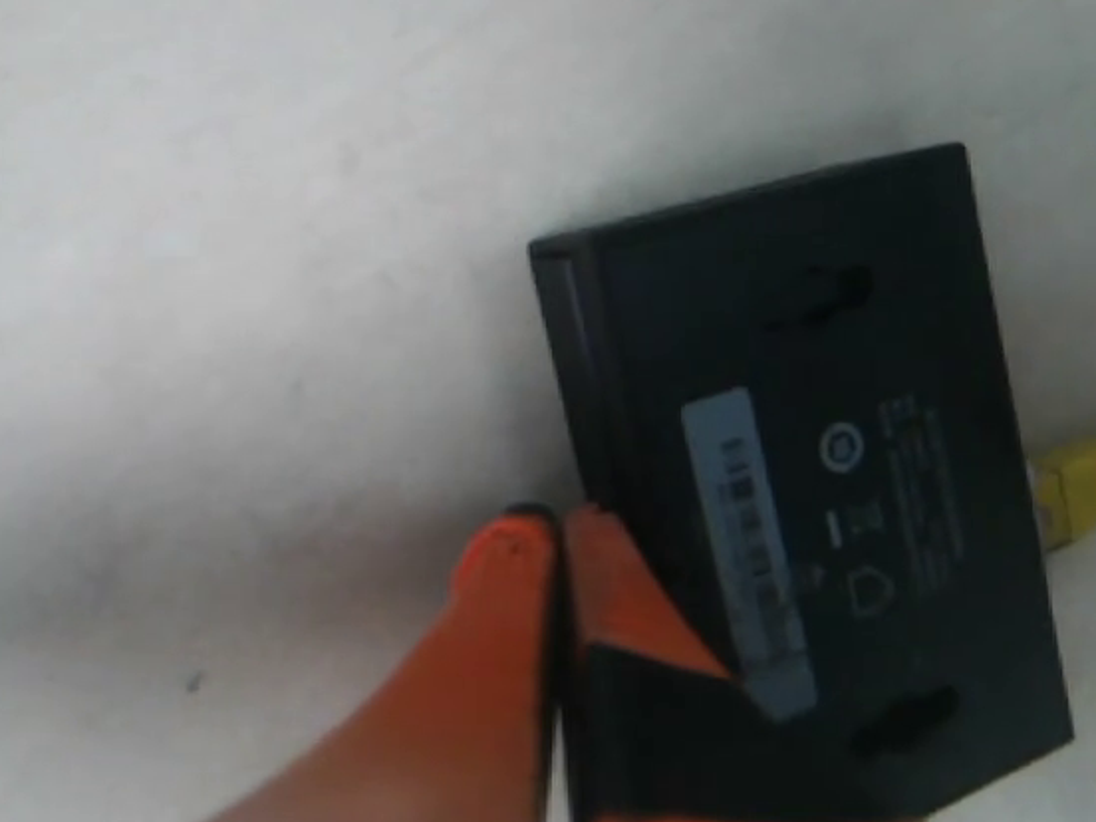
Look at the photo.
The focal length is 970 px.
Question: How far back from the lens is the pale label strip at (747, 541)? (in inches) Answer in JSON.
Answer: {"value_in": 4.4}

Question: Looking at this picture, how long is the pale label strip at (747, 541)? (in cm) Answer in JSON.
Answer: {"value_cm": 3.8}

